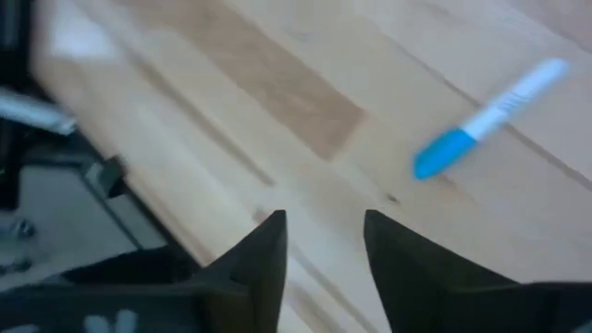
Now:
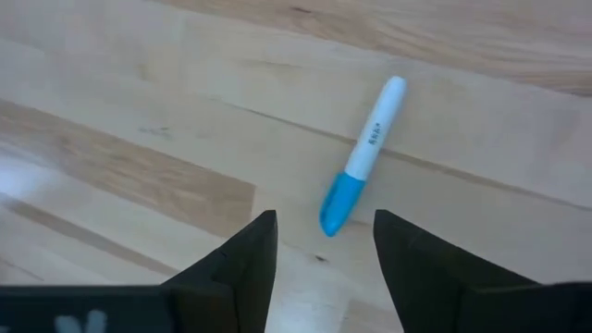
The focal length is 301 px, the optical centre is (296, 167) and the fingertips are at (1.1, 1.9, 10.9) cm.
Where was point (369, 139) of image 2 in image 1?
[503, 107]
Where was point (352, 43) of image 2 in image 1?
[532, 17]
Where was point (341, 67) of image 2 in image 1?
[508, 34]
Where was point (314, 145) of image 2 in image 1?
[442, 96]
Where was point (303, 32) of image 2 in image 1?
out of view
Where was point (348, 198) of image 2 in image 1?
[452, 152]
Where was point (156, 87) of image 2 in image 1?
out of view
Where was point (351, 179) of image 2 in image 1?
[465, 137]
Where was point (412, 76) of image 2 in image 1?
[574, 64]
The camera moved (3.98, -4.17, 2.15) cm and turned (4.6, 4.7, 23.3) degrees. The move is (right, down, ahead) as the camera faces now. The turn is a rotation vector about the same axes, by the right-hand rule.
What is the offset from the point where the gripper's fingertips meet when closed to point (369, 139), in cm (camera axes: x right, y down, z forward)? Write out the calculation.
Match in image 1: (503, 107)
Lens distortion: small
With the camera's turn undone = (503, 107) rotated by (-4.6, -4.7, -23.3) degrees = (433, 67)
Shift in y = 67 - 139 = -72 px
Pixels from centre = 67 - 167 = -100 px
Depth = (focal length * move down - pixels from centre * move ahead) / shift = (301 * (-4.17) - (-100) * 2.15) / (-72) = (-1255.17 - (-215)) / (-72) = -1040.17 / (-72) = 14.4 cm
Right of the camera = (x - centre x) * depth / focal length = (369 - 296) * 14.4 / 301 = 3.5 cm
Down from the camera = (y - centre y) * depth / focal length = (139 - 167) * 14.4 / 301 = -1.3 cm
From the fingertips = (right, down, depth) - fingertips = (3.5, -1.3, 14.4) - (1.1, 1.9, 10.9) = (2.4, -3.2, 3.5) cm
Is that point where the fingertips would close? no
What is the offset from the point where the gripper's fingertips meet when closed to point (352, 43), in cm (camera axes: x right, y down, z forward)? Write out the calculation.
Match in image 1: (532, 17)
Lens distortion: small
With the camera's turn undone = (532, 17) rotated by (-4.6, -4.7, -23.3) degrees = (421, -16)
Shift in x = 421 - 352 = 69 px
Pixels from centre = 421 - 296 = 125 px
Depth = (focal length * move right - pixels from centre * move ahead) / shift = (301 * 3.98 - 125 * 2.15) / 69 = (1197.98 - 268.75) / 69 = 929.23 / 69 = 13.5 cm
Right of the camera = (x - centre x) * depth / focal length = (352 - 296) * 13.5 / 301 = 2.5 cm
Down from the camera = (y - centre y) * depth / focal length = (43 - 167) * 13.5 / 301 = -5.6 cm
From the fingertips = (right, down, depth) - fingertips = (2.5, -5.6, 13.5) - (1.1, 1.9, 10.9) = (1.4, -7.5, 2.6) cm
Is that point where the fingertips would close? no
